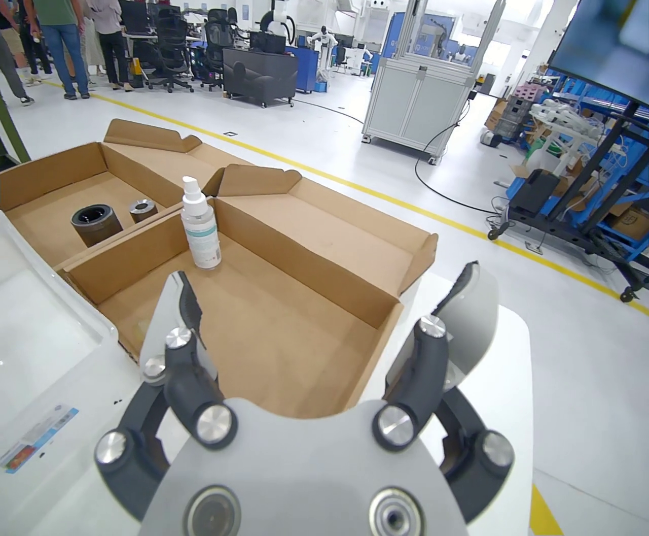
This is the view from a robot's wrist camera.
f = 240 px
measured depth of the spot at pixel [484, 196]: 218 cm.
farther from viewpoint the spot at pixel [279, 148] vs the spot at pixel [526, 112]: The spot at pixel [526, 112].
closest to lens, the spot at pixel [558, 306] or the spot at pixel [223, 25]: The spot at pixel [558, 306].
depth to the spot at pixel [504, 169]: 283 cm.
